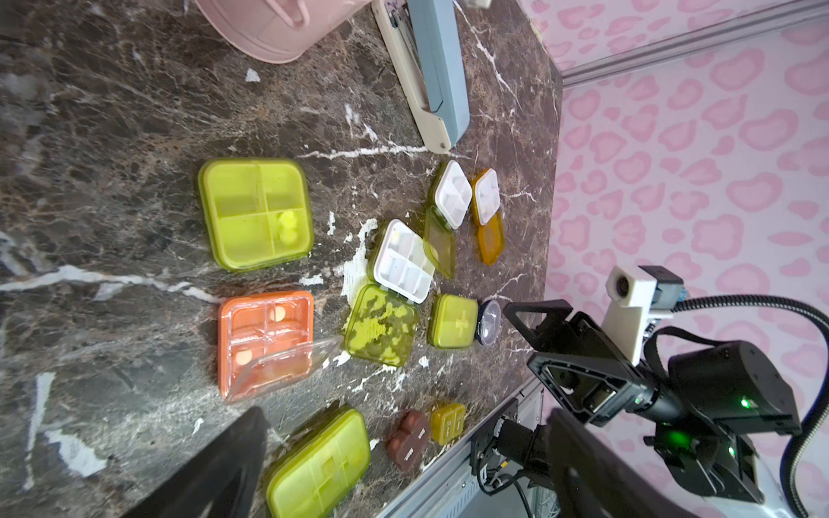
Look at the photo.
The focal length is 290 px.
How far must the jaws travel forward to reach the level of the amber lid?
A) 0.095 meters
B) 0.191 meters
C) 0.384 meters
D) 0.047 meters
C
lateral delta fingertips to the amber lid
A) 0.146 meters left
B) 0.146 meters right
B
